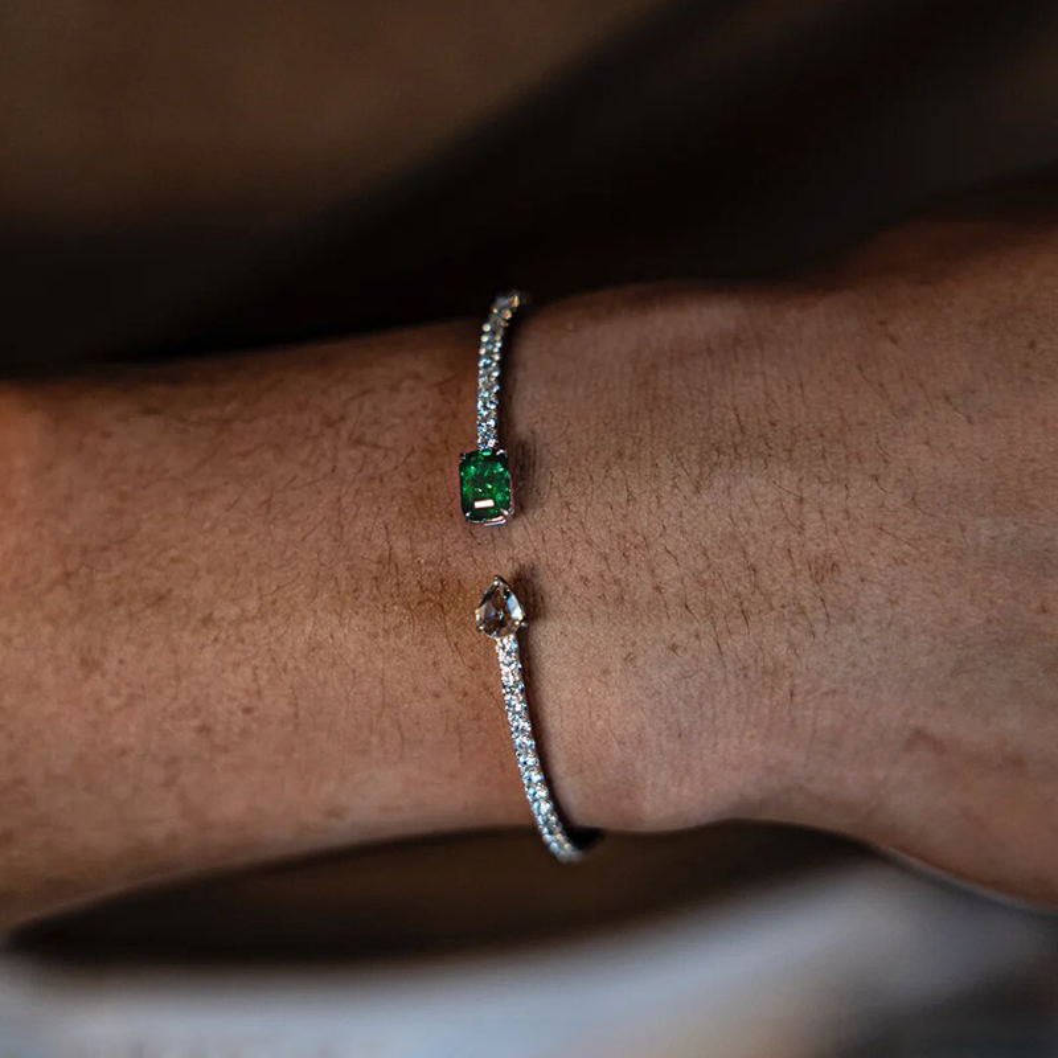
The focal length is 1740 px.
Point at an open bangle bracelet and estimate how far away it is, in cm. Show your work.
Position in the image: (499, 597)
Edges: (495, 303), (558, 858)
Size in the image = sqrt((558 - 495)**2 + (858 - 303)**2) = 559 px
Physical size ~ 5.8 cm
Distance from the camera = focal length * physical size / size in the image = 1740 * 5.8 / 559 = 18.1 cm
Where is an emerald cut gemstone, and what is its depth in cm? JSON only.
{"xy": [486, 487], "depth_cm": 18.1}
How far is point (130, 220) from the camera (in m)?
0.212
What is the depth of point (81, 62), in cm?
19.9
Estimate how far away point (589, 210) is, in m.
0.227
